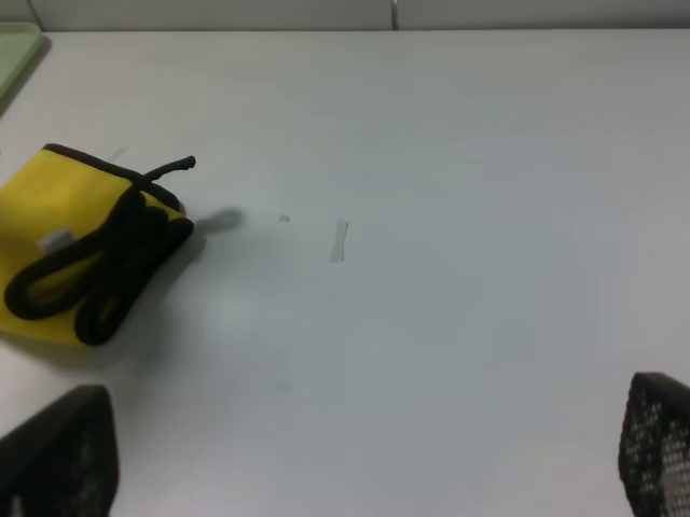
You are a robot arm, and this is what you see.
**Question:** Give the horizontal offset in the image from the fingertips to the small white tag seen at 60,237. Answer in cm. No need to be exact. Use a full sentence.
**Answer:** The left/right displacement of the small white tag seen at 60,237 relative to the tool tip is 16 cm left.

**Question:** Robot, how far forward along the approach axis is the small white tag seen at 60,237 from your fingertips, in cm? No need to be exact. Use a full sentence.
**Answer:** Along where the gripper points, the separation between its tips and the small white tag seen at 60,237 is 23 cm.

